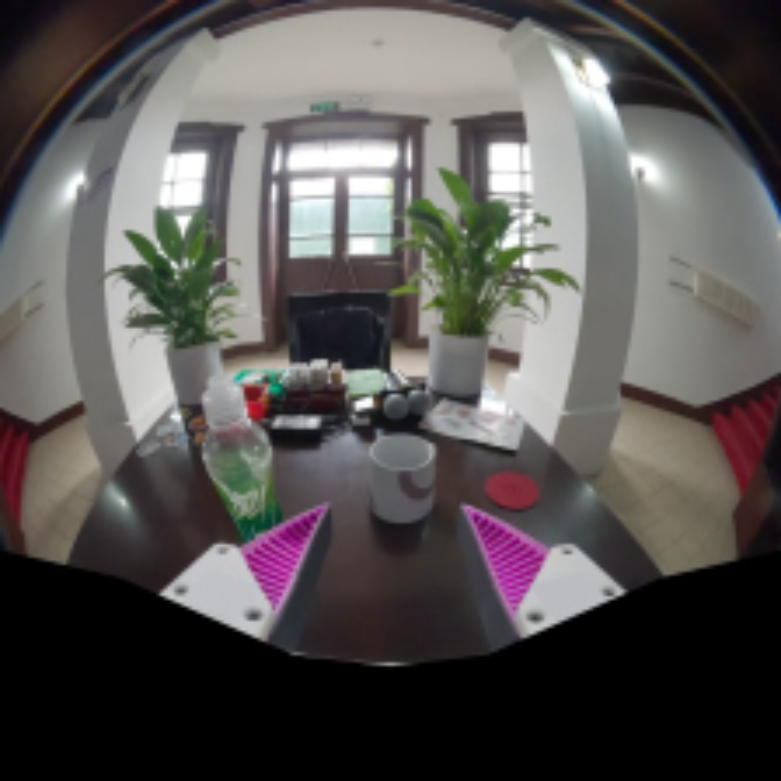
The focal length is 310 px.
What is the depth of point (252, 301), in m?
3.338
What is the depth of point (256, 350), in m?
3.575
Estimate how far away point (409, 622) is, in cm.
24.8
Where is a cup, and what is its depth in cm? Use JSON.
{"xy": [409, 458], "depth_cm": 42.9}
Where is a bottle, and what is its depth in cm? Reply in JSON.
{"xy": [238, 455], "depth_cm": 23.5}
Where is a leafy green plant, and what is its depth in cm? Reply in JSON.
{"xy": [472, 280], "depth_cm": 67.5}
